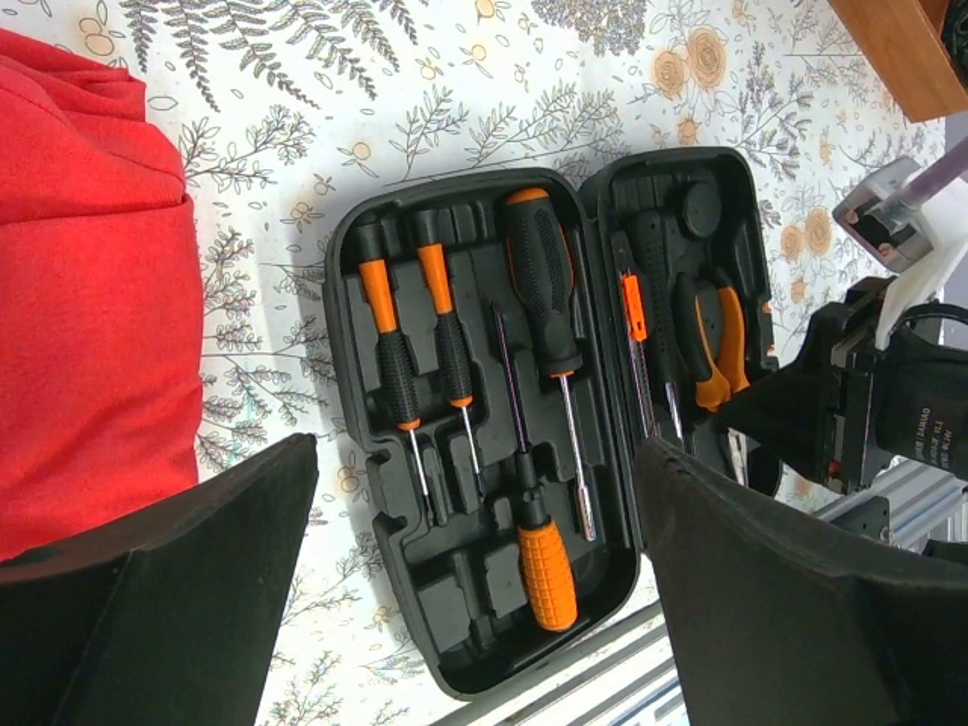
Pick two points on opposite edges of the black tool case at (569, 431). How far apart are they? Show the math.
Real size ≈ 25.4 cm
Endpoints: (526, 168), (601, 621)
Size in the image = √((601 - 526)² + (621 - 168)²) = 459 px
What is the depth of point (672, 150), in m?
0.34
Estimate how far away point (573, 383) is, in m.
0.32
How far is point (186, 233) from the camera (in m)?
0.22
